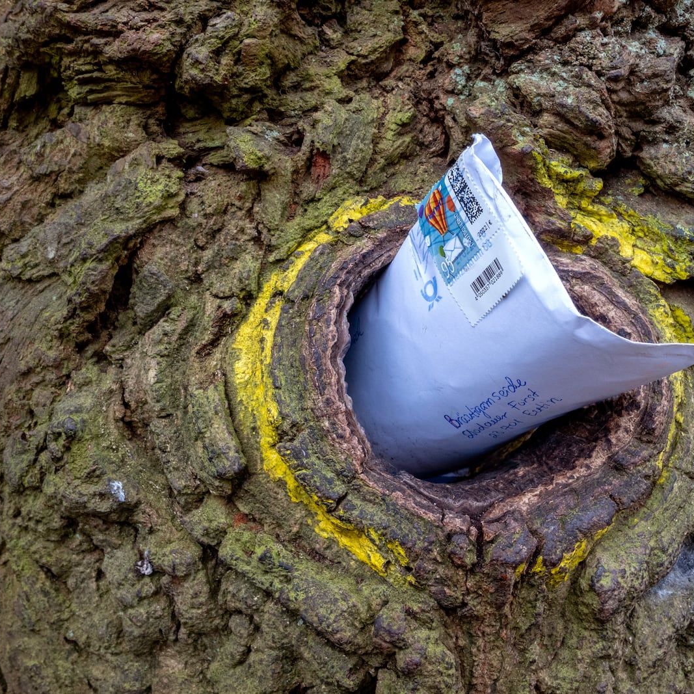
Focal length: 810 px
[request] In this photo, does the white envelope at <479, 332> lie less than 50 centimeters from the point the shot was taken from? Yes or no?
[reply] Yes.
[request] Distance from camera: which is greater, the inner rim of knothole at <555, 433> or the postage stamp at <467, 239>?
[reply] inner rim of knothole
[request] Is the surface at <313, 168> nearer the camera than the knothole in tree at <484, 501>, or is it the reverse?
[reply] knothole in tree at <484, 501>
[request] What's the as-the-crow-flies distance from the white envelope at <479, 332> to the inner rim of knothole at <555, 433> in centimetres? Leave out the unit.
[reply] 9.3
[request] From this vantage point, how far off is the surface at <556, 488> in centimetres? Leave out the unit.
[reply] 39.0
